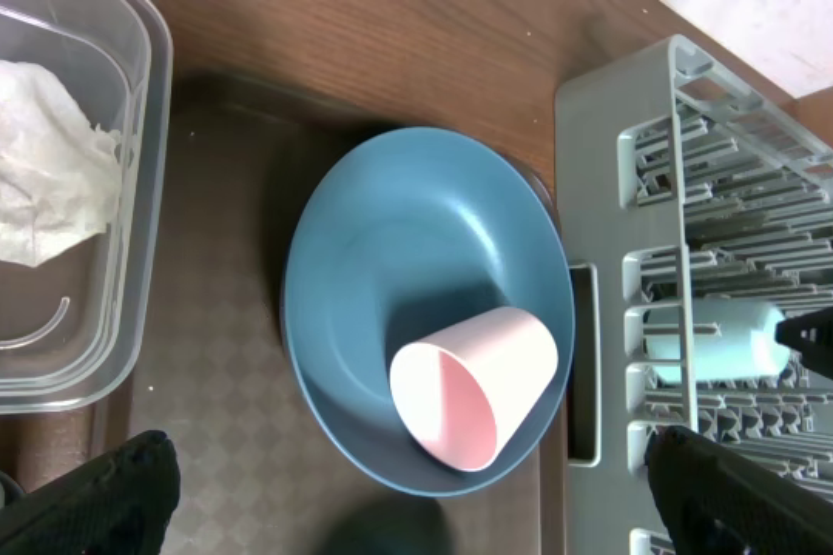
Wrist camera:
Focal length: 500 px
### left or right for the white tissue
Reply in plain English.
Confirmed: left.

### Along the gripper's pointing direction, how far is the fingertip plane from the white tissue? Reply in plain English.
3.5 in from the fingertips.

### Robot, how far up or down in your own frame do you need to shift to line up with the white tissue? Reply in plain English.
That's 1.3 in up, gripper frame.

